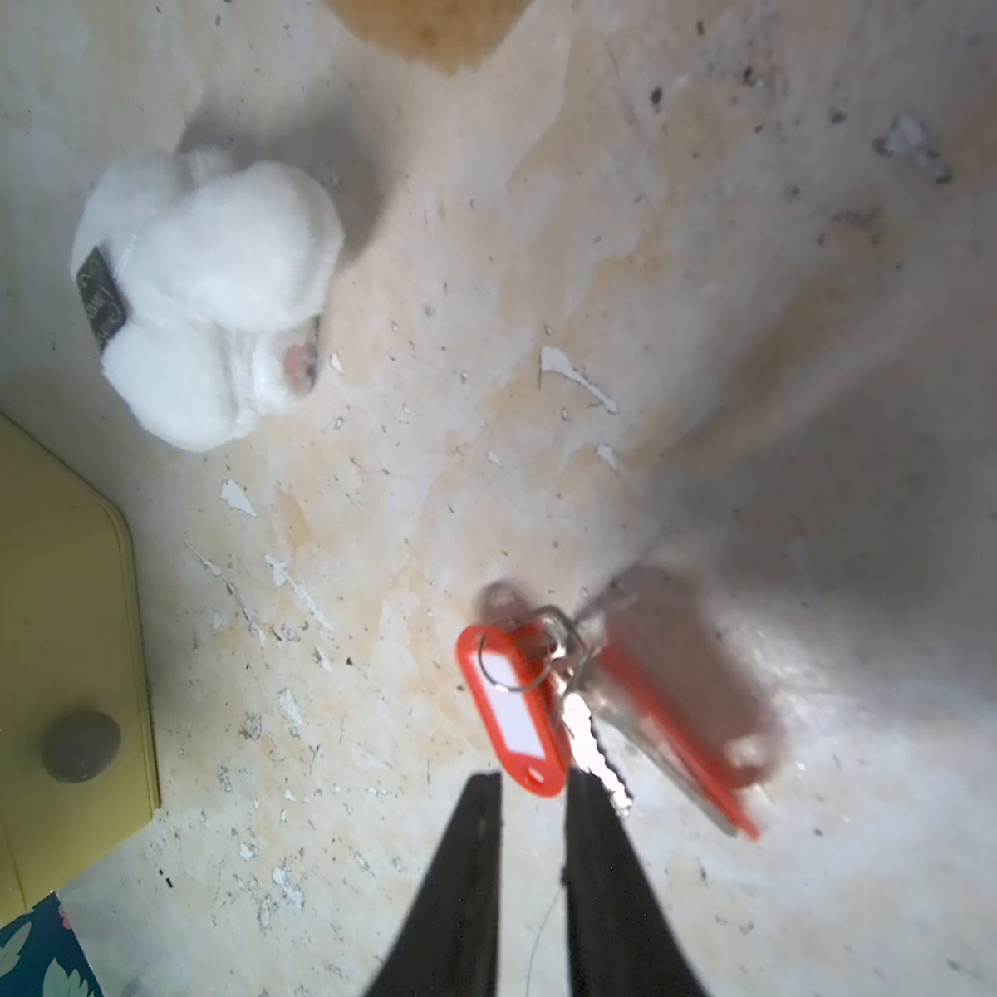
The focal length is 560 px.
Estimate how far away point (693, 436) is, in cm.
10.8
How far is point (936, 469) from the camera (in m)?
0.088
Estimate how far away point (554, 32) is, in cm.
10.3
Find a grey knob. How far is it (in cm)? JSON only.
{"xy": [84, 735], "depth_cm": 25.4}
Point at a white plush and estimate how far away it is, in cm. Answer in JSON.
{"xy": [222, 240], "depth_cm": 11.3}
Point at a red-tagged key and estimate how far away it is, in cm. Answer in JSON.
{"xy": [516, 708], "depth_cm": 14.1}
